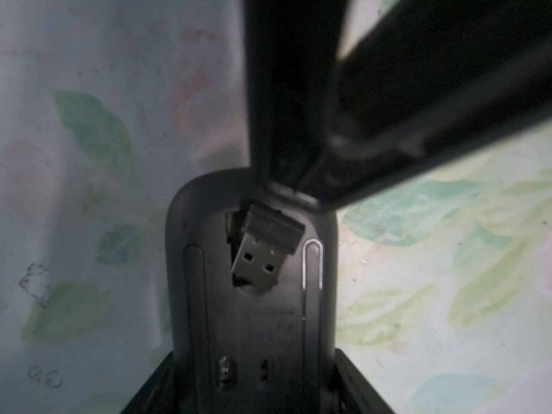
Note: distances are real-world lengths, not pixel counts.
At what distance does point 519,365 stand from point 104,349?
0.570ft

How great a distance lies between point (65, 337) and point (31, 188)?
0.058m

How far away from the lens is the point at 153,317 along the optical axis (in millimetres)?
88

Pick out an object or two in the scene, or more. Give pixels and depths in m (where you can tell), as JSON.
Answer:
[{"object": "floral table", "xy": [39, 179], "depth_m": 0.080}, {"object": "wireless mouse receiver", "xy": [264, 246]}, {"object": "black mouse", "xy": [182, 272]}]

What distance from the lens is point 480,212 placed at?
3.69 inches

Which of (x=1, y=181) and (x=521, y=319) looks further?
(x=521, y=319)

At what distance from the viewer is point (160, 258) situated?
3.38 inches

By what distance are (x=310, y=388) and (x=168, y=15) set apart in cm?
12.2

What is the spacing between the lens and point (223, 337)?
0.219ft

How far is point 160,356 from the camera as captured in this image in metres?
0.090

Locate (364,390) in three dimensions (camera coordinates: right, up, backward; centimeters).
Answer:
(2.5, -4.8, -6.4)

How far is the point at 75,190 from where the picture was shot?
0.081 metres

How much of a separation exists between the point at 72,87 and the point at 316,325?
112 mm

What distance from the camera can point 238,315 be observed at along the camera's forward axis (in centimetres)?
6.7

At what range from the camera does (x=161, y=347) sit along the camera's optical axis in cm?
9.0

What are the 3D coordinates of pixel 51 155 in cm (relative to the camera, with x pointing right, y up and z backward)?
(-8.3, 1.8, -8.0)
